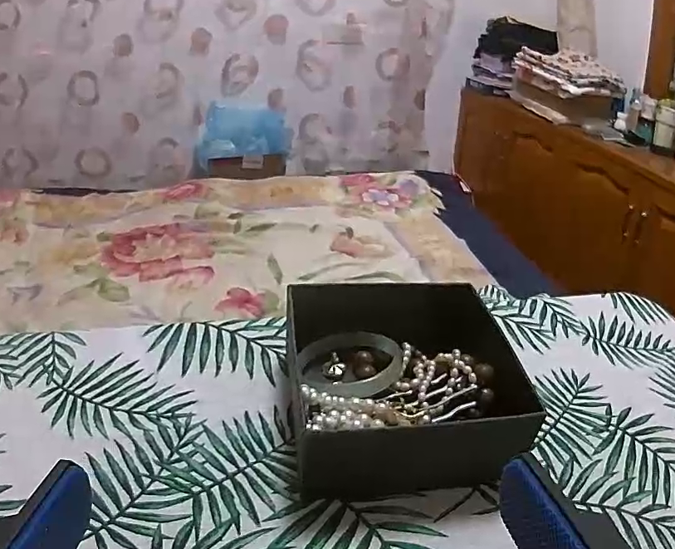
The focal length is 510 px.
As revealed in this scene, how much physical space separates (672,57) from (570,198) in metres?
0.775

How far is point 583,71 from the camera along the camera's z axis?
1.602 m

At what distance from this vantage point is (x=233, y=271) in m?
1.041

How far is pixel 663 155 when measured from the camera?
4.864 ft

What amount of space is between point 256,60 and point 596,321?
1.866 metres

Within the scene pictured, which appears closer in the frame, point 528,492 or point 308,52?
point 528,492

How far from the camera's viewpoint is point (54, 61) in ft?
5.479

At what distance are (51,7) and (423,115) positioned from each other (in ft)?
5.360

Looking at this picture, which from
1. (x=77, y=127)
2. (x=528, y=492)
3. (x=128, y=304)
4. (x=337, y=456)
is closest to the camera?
(x=528, y=492)

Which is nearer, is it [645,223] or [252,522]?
[252,522]

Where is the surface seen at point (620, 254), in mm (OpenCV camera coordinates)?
(878, -77, 1411)

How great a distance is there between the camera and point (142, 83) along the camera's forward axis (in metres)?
1.839

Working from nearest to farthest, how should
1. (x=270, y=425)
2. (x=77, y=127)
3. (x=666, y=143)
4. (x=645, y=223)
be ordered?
(x=270, y=425) < (x=645, y=223) < (x=666, y=143) < (x=77, y=127)

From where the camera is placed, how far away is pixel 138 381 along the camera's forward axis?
319mm

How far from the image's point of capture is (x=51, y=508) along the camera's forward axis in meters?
0.082

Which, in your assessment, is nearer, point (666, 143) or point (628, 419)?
point (628, 419)

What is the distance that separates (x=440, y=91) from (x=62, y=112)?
163.0 cm

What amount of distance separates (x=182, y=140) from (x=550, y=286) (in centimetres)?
156.0

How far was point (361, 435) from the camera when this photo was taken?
22.6 cm

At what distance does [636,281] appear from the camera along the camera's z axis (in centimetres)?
135.0

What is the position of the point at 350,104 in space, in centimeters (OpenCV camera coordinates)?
(6.4, -72.8, 210.5)

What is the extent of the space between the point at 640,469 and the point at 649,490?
1.8cm

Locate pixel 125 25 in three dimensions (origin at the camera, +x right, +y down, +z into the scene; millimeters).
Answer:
(-799, -994, 1707)
